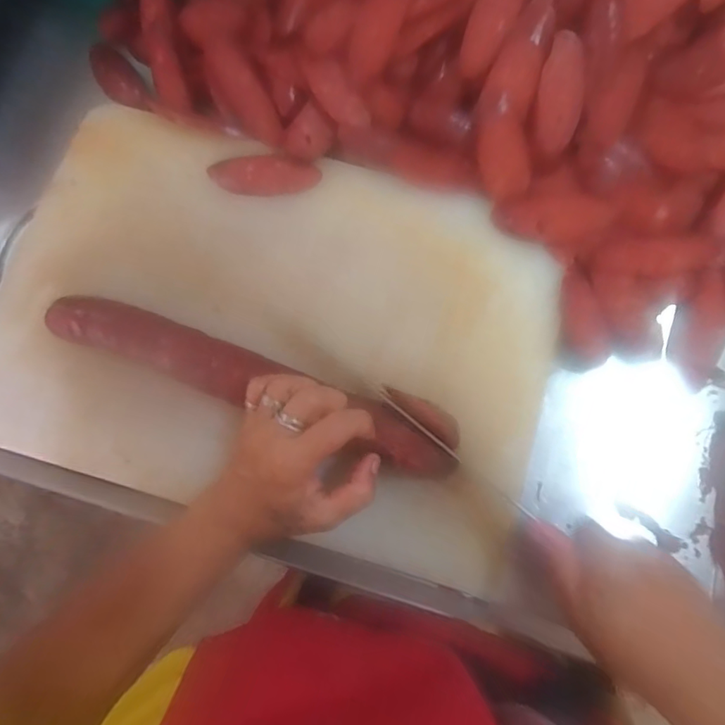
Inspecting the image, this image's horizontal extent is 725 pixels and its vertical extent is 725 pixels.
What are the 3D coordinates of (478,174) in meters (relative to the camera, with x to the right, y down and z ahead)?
(0.096, -0.155, 0.416)

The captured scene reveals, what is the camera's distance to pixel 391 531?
0.404 m

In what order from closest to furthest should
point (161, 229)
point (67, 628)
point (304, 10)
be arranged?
point (67, 628) < point (304, 10) < point (161, 229)

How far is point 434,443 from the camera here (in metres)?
0.374

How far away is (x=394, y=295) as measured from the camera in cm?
42.5

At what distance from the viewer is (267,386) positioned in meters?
0.355

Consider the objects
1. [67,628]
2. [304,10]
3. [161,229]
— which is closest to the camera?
[67,628]

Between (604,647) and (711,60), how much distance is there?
0.385 meters

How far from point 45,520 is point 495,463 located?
1.260 meters

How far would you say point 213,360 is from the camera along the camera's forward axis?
413 millimetres

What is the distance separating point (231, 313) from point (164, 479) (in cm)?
13.6

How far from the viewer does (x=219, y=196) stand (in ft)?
1.483

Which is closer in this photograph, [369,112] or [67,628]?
[67,628]

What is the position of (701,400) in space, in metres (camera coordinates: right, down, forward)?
(0.279, 0.031, 0.414)

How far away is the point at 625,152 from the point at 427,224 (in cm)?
16.2

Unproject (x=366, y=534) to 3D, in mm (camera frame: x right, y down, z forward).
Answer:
(5, 125, 404)

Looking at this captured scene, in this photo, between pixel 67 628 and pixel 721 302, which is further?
pixel 721 302

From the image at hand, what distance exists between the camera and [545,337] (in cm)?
41.5

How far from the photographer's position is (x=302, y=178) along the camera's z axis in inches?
17.44

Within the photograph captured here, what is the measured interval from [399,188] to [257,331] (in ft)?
0.543

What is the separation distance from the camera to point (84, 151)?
0.470 metres

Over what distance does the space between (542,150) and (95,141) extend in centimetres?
37.9
